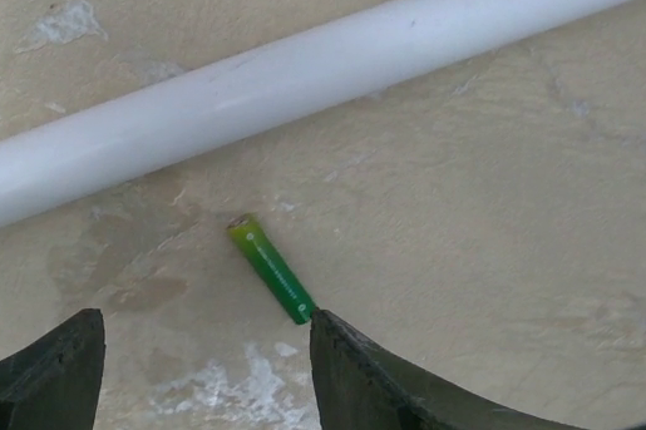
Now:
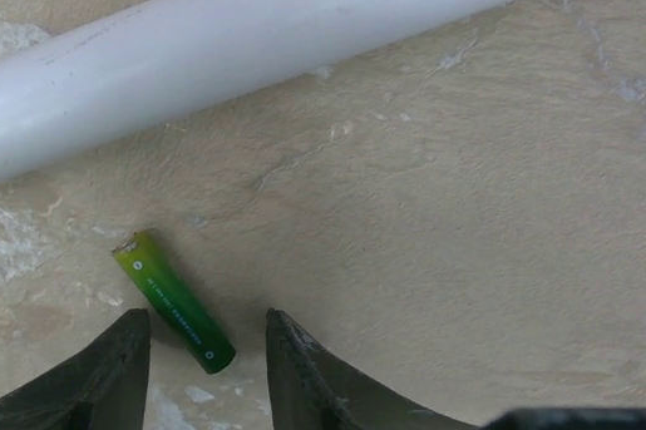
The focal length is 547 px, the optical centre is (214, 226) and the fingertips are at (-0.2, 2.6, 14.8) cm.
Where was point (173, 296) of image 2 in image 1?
[275, 261]
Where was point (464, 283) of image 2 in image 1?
[481, 250]
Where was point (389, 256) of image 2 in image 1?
[426, 230]
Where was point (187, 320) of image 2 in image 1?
[285, 279]
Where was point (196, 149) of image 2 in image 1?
[286, 152]
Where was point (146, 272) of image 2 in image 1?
[256, 242]
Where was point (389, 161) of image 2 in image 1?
[423, 159]
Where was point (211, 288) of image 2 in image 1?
[298, 258]
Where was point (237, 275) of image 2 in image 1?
[317, 247]
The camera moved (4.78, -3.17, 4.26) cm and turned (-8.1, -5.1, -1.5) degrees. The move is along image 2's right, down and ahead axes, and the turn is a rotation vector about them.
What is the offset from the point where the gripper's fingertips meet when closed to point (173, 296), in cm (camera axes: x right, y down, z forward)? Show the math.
Match in image 1: (275, 261)
Lens distortion: small
Without the rotation = (275, 261) rotated by (8.1, 5.1, 1.5) degrees = (325, 186)
Parallax in x = 325 - 173 = 152 px
Pixels from centre = 325 - 214 = 111 px
Depth = (focal length * move right - pixels from centre * move ahead) / parallax = (547 * 4.78 - 111 * 4.26) / 152 = (2614.66 - 472.86) / 152 = 2141.8 / 152 = 14.1 cm
Right of the camera = (x - centre x) * depth / focal length = (173 - 214) * 14.1 / 547 = -1.1 cm
Down from the camera = (y - centre y) * depth / focal length = (296 - 226) * 14.1 / 547 = 1.8 cm
Offset = (right, down, depth) - fingertips = (-1.1, 1.8, 14.1) - (-0.2, 2.6, 14.8) = (-0.9, -0.8, -0.7) cm
Between the fingers? maybe
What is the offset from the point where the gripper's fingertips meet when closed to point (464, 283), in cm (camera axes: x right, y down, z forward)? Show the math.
Match in image 1: (481, 250)
Lens distortion: small
Without the rotation = (481, 250) rotated by (8.1, 5.1, 1.5) degrees = (545, 180)
Parallax in y = 180 - 283 = -103 px
Pixels from centre = 180 - 226 = -46 px
Depth = (focal length * move down - pixels from centre * move ahead) / parallax = (547 * (-3.17) - (-46) * 4.26) / (-103) = (-1733.99 - (-195.96)) / (-103) = -1538.03 / (-103) = 14.9 cm
Right of the camera = (x - centre x) * depth / focal length = (464 - 214) * 14.9 / 547 = 6.8 cm
Down from the camera = (y - centre y) * depth / focal length = (283 - 226) * 14.9 / 547 = 1.6 cm
Offset = (right, down, depth) - fingertips = (6.8, 1.6, 14.9) - (-0.2, 2.6, 14.8) = (7.0, -1.0, 0.1) cm
Between the fingers? no
